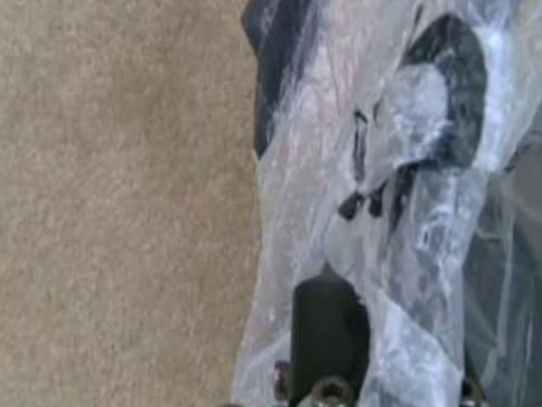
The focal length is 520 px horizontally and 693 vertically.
(1) Say which is nearer to the lens: point (153, 63) or point (398, 279).
Solution: point (398, 279)
(2) In terms of distance to the camera, which is greater: point (19, 351) or point (384, 261)?
Solution: point (19, 351)
(3) What depth does the camera see point (237, 254) at? (in inches) Number only.
Solution: 15
(4) Guess how far point (71, 280) is from the lens. (in inches) Number only.
Solution: 15
(5) Please tell me the depth of point (96, 230) as seen from the camera. (in inches) Number only.
Solution: 15
(6) Please compute the straight-line distance between point (153, 63) and point (398, 279). (in inches) Number only.
Solution: 13
